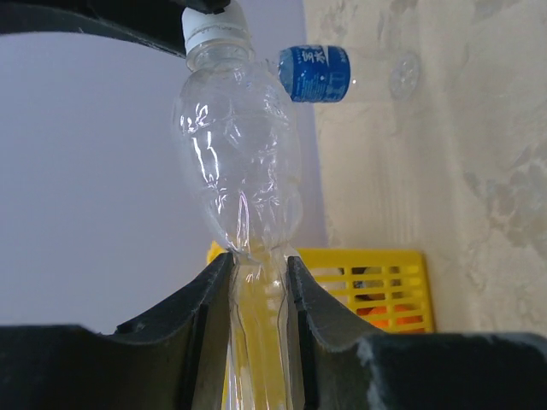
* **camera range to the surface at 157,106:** 0.64m
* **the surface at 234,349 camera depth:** 0.11m
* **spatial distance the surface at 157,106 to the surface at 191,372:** 0.65m
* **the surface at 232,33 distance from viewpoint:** 0.14m
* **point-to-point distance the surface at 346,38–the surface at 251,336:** 0.58m
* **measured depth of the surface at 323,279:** 0.35m
